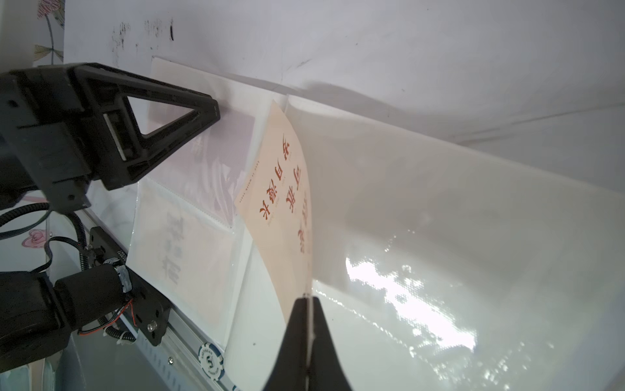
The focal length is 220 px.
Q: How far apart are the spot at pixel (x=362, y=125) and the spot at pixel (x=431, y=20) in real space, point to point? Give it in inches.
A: The distance is about 2.6 inches.
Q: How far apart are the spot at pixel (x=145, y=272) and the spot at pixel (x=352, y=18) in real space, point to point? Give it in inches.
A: The distance is about 13.2 inches.
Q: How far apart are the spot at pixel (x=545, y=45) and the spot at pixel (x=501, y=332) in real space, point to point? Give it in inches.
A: The distance is about 5.5 inches.
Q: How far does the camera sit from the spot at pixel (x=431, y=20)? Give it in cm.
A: Somewhere near 12.5 centimetres.
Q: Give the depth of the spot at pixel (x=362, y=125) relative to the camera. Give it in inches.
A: 5.5 inches, roughly.
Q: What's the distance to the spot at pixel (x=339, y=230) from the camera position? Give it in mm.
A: The spot at pixel (x=339, y=230) sits about 154 millimetres away.
